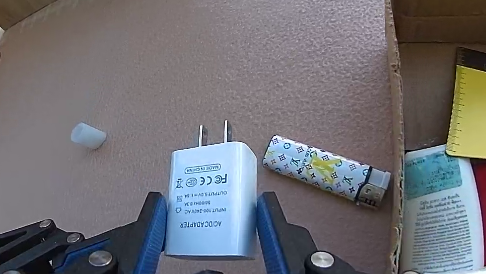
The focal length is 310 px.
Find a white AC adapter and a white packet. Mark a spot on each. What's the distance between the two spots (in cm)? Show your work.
White AC adapter: pixel (212, 204), depth ≈ 11.5 cm
White packet: pixel (440, 214), depth ≈ 11.1 cm
Difference in the image plane ≈ 10.9 cm
Depth difference = 11.5 - 11.1 = 0.4 cm
Straight-line distance = √(difference in the image plane² + depth difference²) = √(10.9² + 0.4²) = 10.9 cm
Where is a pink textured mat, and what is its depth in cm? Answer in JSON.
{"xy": [208, 55], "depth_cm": 26.3}
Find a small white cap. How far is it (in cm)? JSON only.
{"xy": [88, 135], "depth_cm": 26.9}
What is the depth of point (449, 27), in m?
0.152
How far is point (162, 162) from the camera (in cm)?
24.6
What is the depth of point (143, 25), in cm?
32.4
